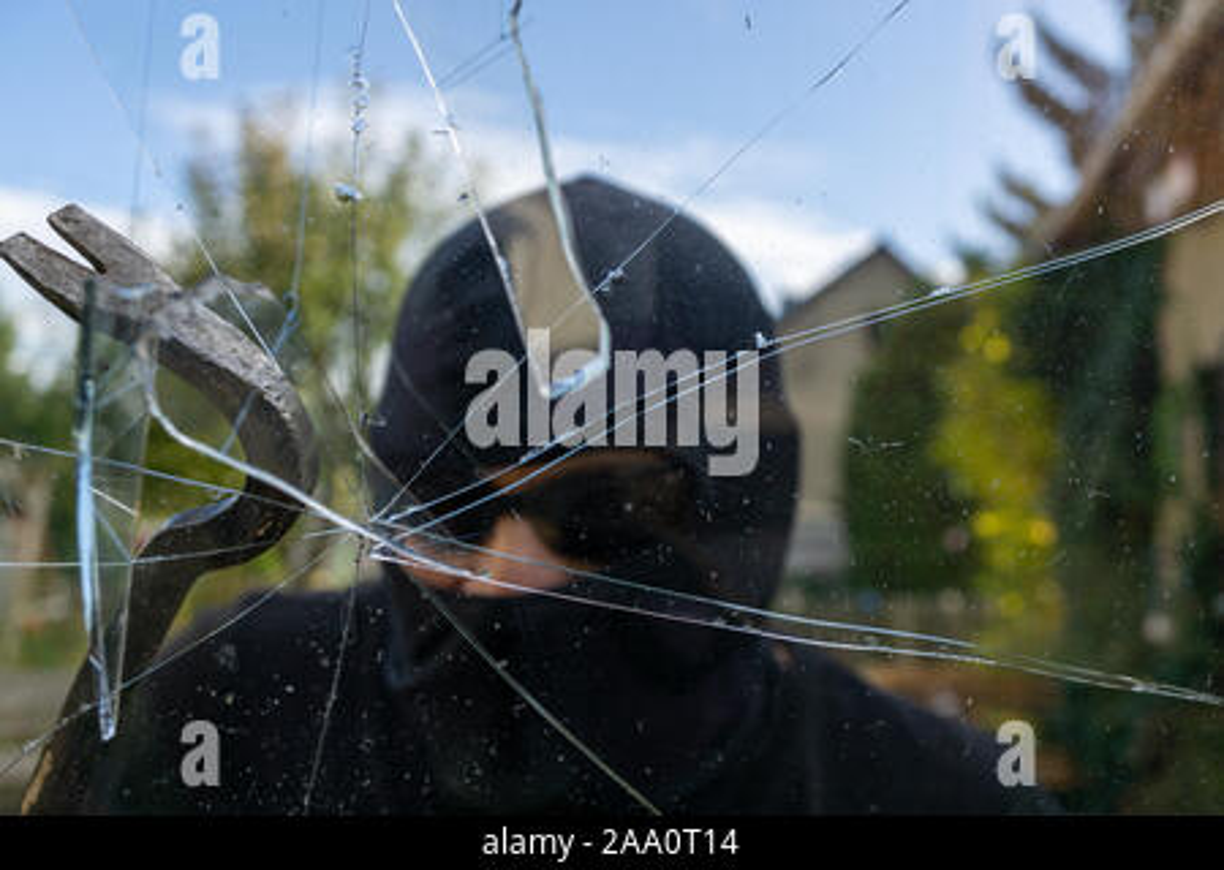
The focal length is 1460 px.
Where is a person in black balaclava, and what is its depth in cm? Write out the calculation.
Location: (580, 604)
Edge pixels: (131, 702), (784, 547)
Size in the image = √((784 − 131)² + (702 − 547)²) = 671 px
Physical size ≈ 34.1 cm
Depth = focal length × physical size ÷ size in the image = 1460 × 34.1 ÷ 671 = 74.2 cm
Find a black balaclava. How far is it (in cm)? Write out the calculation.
Location: (572, 645)
Edge pixels: (583, 178), (594, 808)
Size in the image = √((594 − 583)² + (808 − 178)²) = 630 px
Physical size ≈ 32.0 cm
Depth = focal length × physical size ÷ size in the image = 1460 × 32.0 ÷ 630 = 74.2 cm
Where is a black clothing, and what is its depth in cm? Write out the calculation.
Location: (390, 732)
Edge pixels: (129, 708), (1043, 797)
Size in the image = √((1043 − 129)² + (797 − 708)²) = 918 px
Physical size ≈ 46.9 cm
Depth = focal length × physical size ÷ size in the image = 1460 × 46.9 ÷ 918 = 74.6 cm
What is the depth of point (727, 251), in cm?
74.0
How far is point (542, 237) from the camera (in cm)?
74.5
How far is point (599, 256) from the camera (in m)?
0.742
